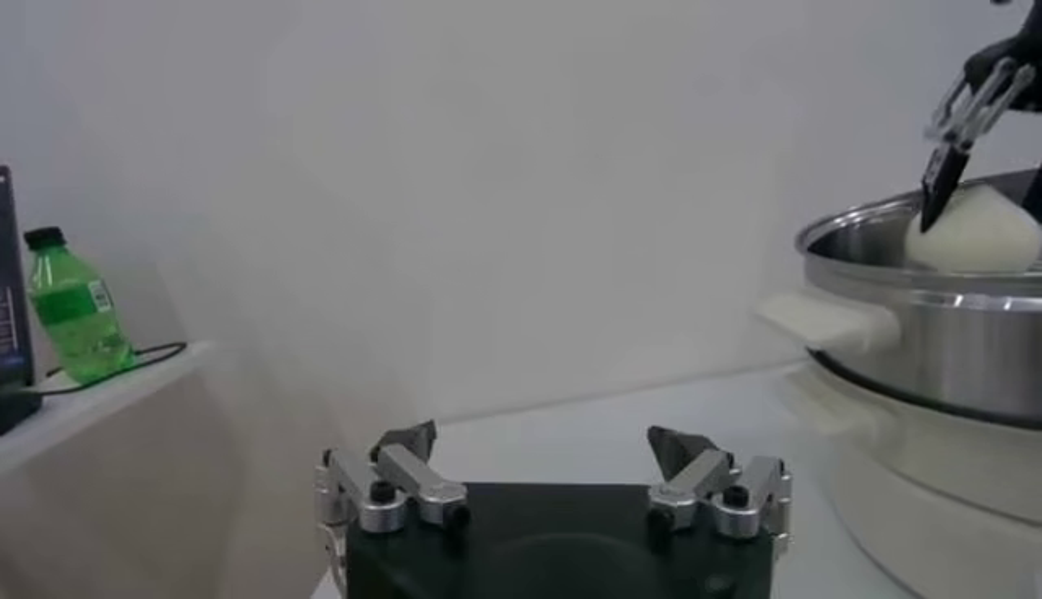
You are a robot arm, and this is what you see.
[request] Please, the length of the green bottle?
(A) 8.9 cm
(B) 17.3 cm
[reply] B
[request] What's the depth of the held baozi in this frame?
(A) 36.3 cm
(B) 124.8 cm
(C) 67.3 cm
(D) 19.6 cm
[reply] A
